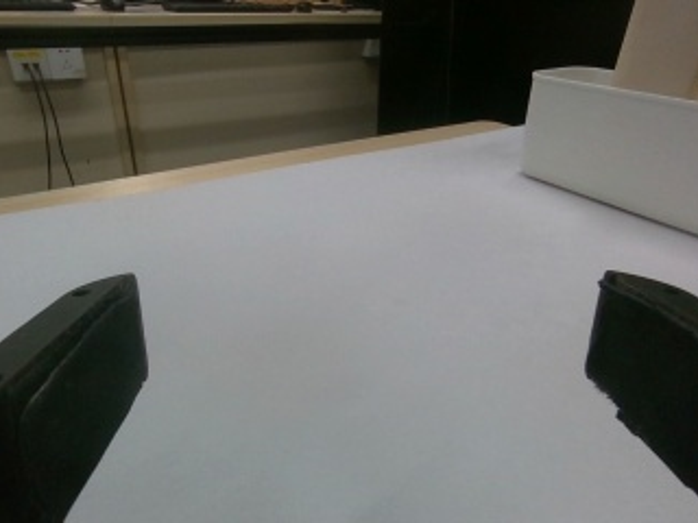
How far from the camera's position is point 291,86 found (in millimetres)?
1653

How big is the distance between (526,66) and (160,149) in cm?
108.5

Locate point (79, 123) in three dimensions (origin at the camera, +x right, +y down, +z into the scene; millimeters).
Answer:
(-753, -387, 1270)

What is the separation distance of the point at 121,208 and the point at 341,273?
7.32 inches

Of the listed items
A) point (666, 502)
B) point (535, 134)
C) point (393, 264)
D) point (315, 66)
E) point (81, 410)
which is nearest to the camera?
point (81, 410)

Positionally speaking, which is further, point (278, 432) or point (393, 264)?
point (393, 264)

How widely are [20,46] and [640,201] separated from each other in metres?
1.028

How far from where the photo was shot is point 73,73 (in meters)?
1.193

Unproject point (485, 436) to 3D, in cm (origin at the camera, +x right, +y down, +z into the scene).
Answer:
(5.7, 7.4, 20.2)

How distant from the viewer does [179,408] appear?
200mm

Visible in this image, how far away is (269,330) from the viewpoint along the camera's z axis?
0.250 m

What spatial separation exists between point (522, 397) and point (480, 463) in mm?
45

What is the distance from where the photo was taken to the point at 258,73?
5.098 ft

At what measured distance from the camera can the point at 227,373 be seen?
0.220 m

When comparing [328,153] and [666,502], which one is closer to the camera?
[666,502]

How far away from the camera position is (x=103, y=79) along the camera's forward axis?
1.266 metres

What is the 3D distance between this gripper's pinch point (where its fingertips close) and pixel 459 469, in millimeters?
111

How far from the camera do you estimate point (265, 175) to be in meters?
0.436

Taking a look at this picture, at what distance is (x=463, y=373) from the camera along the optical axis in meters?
0.232

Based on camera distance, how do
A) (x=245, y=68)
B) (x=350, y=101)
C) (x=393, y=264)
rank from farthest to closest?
(x=350, y=101)
(x=245, y=68)
(x=393, y=264)

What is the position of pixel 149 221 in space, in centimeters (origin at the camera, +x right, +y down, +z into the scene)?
(-14.8, -3.0, 34.2)

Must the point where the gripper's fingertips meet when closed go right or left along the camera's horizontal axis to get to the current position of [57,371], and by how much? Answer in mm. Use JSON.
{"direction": "left", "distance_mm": 42}

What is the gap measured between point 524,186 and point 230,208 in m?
0.271

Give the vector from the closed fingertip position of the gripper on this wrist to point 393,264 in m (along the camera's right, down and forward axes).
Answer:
(0.027, -0.005, 0.202)

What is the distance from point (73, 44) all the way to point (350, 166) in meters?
0.776

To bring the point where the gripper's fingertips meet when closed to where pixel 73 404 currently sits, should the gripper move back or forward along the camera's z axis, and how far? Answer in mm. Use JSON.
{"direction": "back", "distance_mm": 48}
